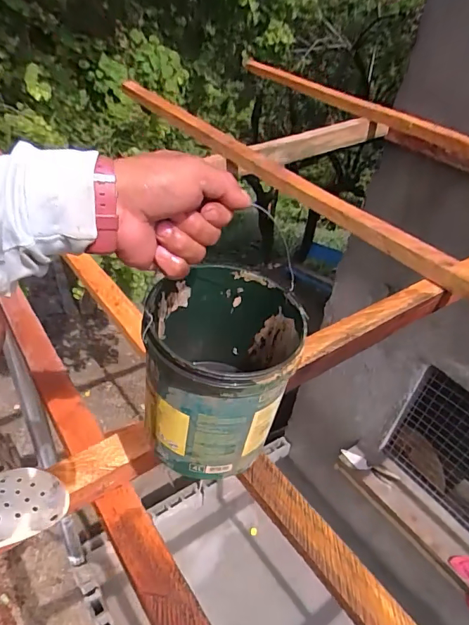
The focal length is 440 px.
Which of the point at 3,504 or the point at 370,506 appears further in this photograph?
the point at 370,506

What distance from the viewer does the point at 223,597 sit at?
7.788ft

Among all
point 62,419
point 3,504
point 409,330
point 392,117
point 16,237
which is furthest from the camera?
point 409,330

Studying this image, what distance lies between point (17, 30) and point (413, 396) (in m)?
2.549

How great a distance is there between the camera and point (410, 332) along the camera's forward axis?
203.4 cm

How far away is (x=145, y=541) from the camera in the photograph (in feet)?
2.281

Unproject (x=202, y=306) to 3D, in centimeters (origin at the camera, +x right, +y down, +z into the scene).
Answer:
(-4.1, -0.5, 56.5)

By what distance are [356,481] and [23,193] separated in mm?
2522

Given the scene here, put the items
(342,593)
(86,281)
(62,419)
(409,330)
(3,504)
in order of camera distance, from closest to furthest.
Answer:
(342,593), (3,504), (62,419), (86,281), (409,330)

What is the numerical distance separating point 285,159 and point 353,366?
1206 millimetres

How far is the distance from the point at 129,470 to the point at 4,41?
193.1cm

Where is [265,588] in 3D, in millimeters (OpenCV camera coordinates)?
(188, 1659, 2487)

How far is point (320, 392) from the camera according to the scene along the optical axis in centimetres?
271.4

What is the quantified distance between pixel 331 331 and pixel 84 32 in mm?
2353

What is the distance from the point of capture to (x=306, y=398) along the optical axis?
2.793 meters

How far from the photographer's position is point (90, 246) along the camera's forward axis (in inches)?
12.88

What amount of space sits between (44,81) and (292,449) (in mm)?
2378

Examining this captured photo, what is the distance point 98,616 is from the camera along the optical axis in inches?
90.27

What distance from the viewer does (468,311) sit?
1.799 metres

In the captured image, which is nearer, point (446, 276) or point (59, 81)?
point (446, 276)

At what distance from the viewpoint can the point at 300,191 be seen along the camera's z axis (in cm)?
133.3

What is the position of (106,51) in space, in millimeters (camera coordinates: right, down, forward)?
(-691, -1382, 2527)
